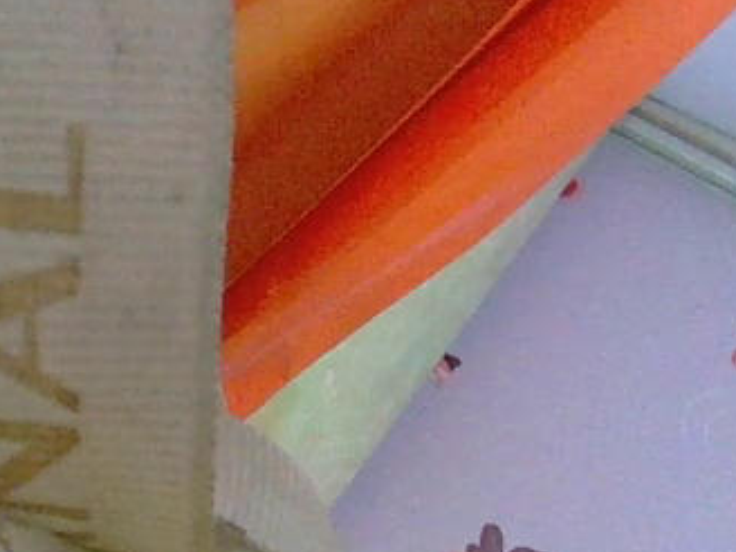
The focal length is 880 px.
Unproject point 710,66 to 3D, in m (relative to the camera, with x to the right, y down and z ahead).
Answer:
(0.234, -0.144, 0.630)

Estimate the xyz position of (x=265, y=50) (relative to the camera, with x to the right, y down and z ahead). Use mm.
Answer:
(-12, -26, 104)

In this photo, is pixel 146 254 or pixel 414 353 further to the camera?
pixel 414 353

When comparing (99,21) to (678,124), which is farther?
(678,124)

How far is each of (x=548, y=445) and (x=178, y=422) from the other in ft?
1.94

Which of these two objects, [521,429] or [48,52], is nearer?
[48,52]

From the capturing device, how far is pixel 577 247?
0.68 metres

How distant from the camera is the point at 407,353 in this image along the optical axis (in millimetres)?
485

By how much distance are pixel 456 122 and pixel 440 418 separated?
0.52 metres

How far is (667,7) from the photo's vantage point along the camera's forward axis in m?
0.15

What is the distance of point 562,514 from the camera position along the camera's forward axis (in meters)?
0.60

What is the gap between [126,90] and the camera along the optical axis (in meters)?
0.05

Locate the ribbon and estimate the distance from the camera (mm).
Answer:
(10, 182), 50 mm

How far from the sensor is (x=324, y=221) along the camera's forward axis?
4.48 inches

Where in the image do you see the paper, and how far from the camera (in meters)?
(481, 48), 0.132 meters

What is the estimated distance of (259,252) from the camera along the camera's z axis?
4.34 inches

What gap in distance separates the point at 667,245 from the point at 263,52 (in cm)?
61.5

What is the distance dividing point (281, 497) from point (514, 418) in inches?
22.59

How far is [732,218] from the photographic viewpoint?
67.6 cm
